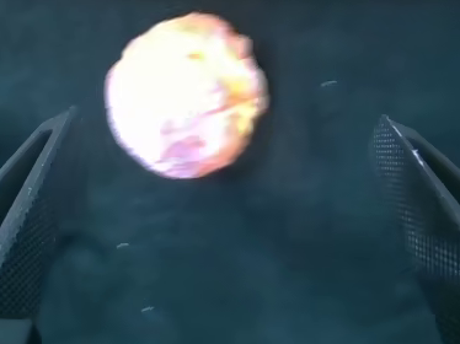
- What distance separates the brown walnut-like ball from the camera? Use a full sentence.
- The depth at the brown walnut-like ball is 16.8cm.
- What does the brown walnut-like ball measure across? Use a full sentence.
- From the image, the width of the brown walnut-like ball is estimated at 7.5cm.
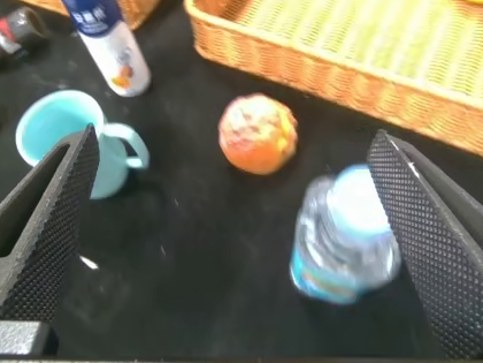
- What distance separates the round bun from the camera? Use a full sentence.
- The depth at the round bun is 34.5cm.
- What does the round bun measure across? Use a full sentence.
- From the image, the width of the round bun is estimated at 7.7cm.
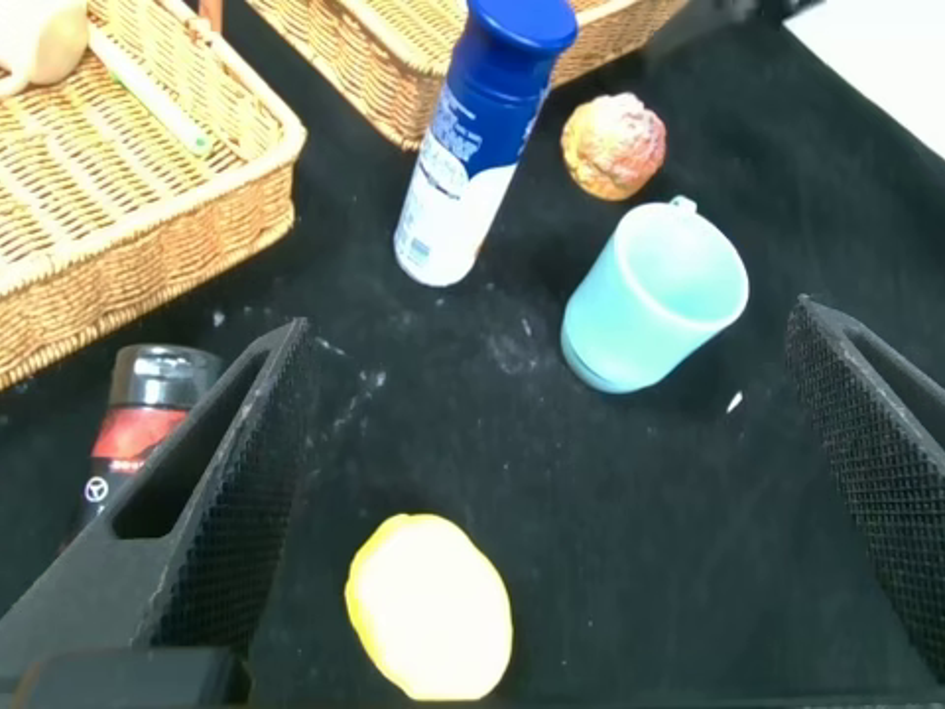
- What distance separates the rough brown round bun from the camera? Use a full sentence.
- The depth at the rough brown round bun is 45.3cm.
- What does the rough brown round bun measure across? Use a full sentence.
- From the image, the width of the rough brown round bun is estimated at 7.3cm.
